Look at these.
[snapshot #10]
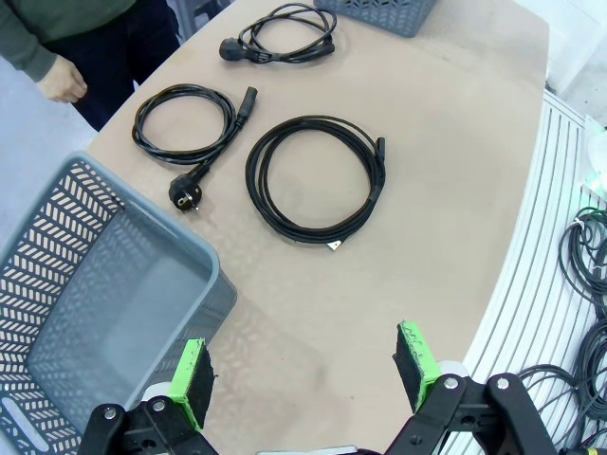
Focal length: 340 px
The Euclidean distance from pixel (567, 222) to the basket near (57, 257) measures 87.3 cm.
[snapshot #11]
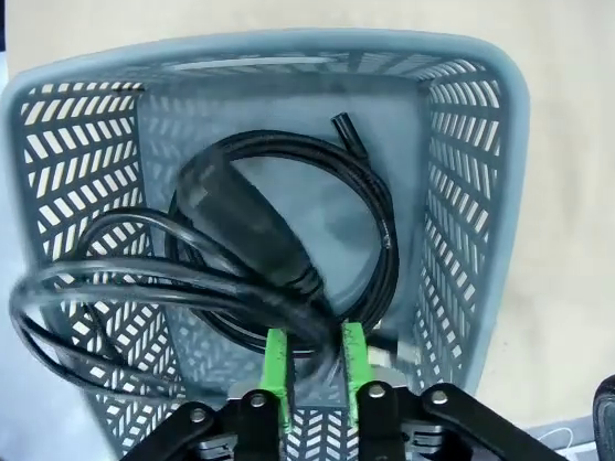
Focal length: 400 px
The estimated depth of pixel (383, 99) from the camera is 24.4 cm.
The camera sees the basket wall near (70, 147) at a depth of 19.2 cm.
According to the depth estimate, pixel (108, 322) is 23.3 cm from the camera.
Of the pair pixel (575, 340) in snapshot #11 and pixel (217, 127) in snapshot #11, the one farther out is pixel (575, 340) in snapshot #11.
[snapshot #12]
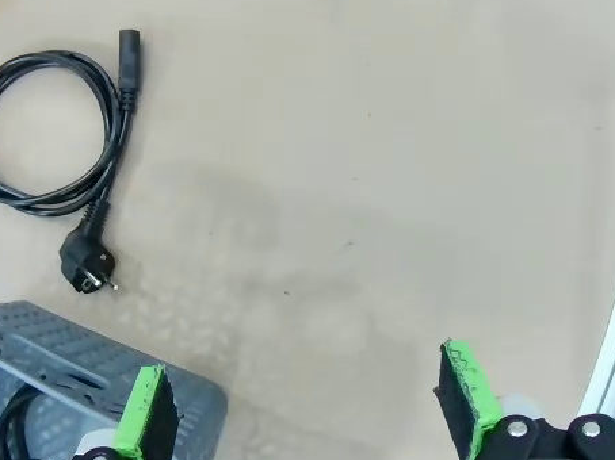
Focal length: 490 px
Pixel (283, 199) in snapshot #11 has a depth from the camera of 27.7 cm.
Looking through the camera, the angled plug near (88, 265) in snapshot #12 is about 31.8 cm away.
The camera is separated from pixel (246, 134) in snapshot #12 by 33.8 cm.
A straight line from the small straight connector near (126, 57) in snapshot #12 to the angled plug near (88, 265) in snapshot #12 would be 15.2 cm long.
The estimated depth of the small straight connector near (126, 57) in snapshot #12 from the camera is 32.5 cm.
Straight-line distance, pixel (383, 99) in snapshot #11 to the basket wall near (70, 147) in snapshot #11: 19.2 cm.
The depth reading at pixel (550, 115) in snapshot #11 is 23.5 cm.
